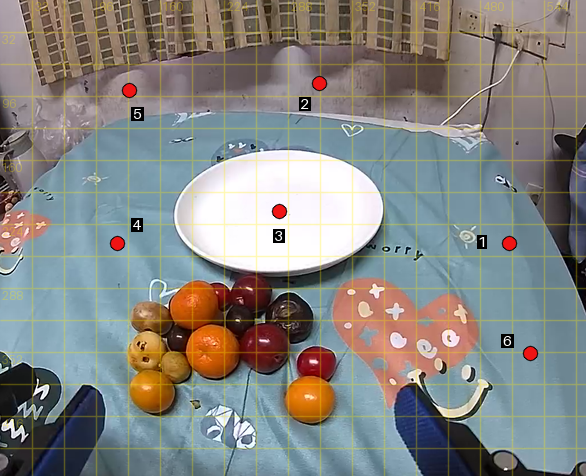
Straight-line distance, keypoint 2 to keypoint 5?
704 mm
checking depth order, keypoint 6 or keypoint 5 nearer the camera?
keypoint 6
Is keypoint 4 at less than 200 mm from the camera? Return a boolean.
false
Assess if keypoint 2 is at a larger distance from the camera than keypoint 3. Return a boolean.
true
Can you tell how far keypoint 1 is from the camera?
394 mm
